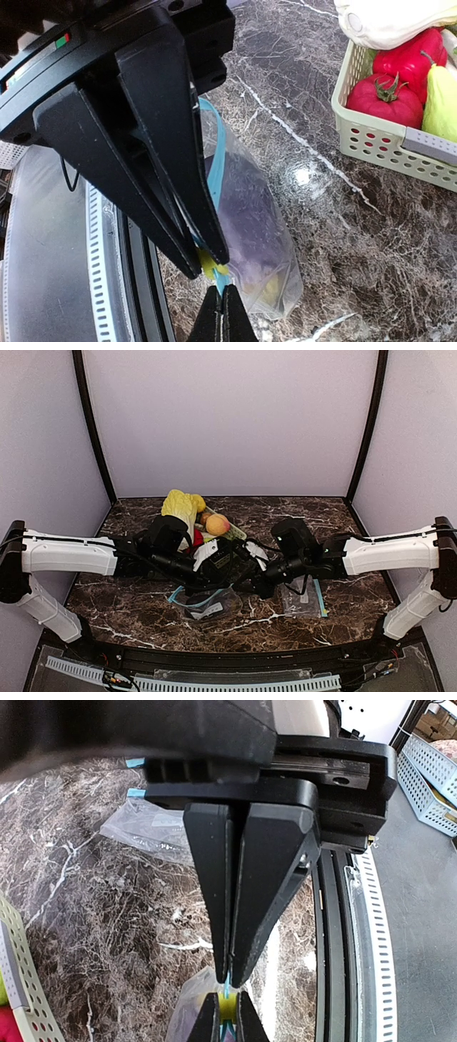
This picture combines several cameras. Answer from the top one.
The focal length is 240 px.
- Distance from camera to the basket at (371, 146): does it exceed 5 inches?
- Yes.
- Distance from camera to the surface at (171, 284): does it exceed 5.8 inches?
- Yes.
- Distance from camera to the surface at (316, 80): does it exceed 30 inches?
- No.
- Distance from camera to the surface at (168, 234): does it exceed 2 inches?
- Yes.
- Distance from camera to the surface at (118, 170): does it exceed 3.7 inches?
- No.
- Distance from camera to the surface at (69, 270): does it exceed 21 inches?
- No.
